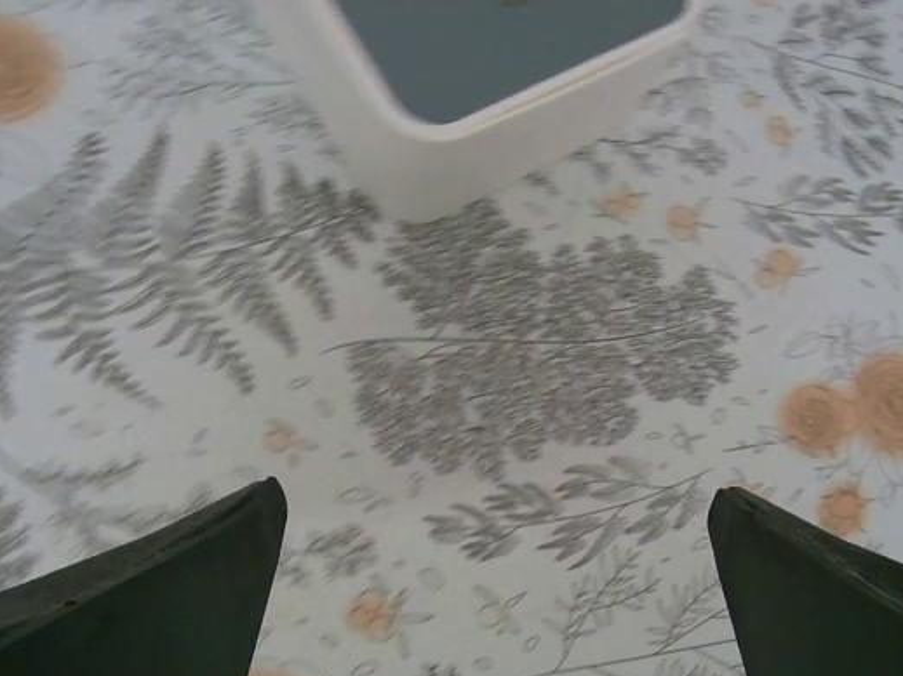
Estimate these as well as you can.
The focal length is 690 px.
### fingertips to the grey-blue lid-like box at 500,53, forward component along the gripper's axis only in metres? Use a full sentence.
The axial distance from the jaws to the grey-blue lid-like box at 500,53 is 0.137 m.

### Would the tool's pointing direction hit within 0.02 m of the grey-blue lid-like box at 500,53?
no

